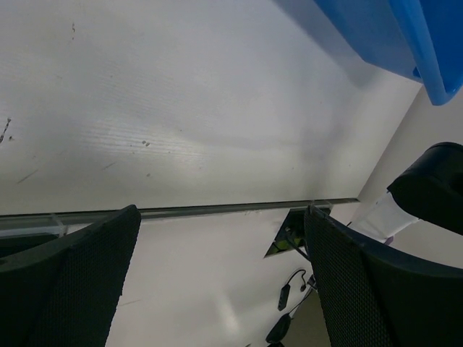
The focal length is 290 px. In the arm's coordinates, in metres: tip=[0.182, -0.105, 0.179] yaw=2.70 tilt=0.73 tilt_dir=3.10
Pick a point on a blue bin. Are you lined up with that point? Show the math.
Blue bin: pixel (409, 37)
Going straight down, the gripper lands at: (105, 109)
Error right in the picture ≈ 0.246 m
Error up in the picture ≈ 0.053 m
Picture right, in the arm's axes = (cos(yaw), sin(yaw)) = (cos(2.70), sin(2.70)) = (-0.904, 0.427)
Picture up, in the arm's axes = (-sin(yaw), cos(yaw)) = (-0.427, -0.904)
Move = error right * picture right + error up * picture up = 0.246 * (-0.904, 0.427) + 0.053 * (-0.427, -0.904) = (-0.245, 0.057) m
Goal = tip + move = (0.182, -0.105) + (-0.245, 0.057) = (-0.063, -0.048) m
Distance to move = sqrt((-0.245)^2 + 0.057^2) = 0.252 m
Lined up (within 0.02 m)? 0.252 >= 0.02, so no
